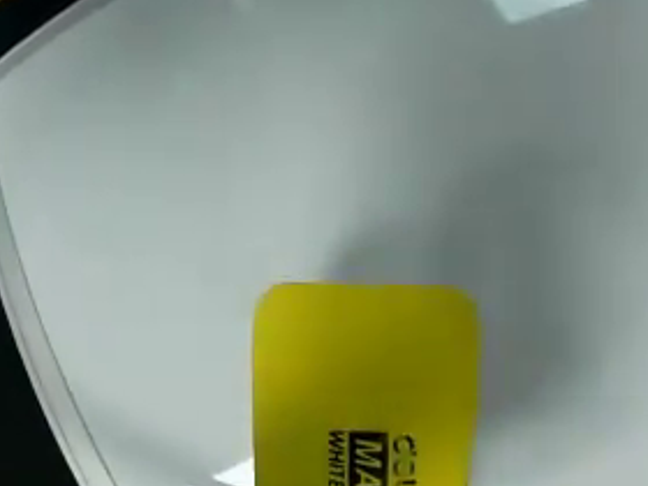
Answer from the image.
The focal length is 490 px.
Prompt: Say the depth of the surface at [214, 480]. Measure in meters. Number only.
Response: 0.163

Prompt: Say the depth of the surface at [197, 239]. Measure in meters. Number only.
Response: 0.181

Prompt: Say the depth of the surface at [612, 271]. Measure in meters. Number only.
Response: 0.165

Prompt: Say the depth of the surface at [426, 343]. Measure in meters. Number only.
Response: 0.094

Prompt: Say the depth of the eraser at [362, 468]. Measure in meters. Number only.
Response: 0.087

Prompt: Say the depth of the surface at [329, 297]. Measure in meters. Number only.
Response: 0.095

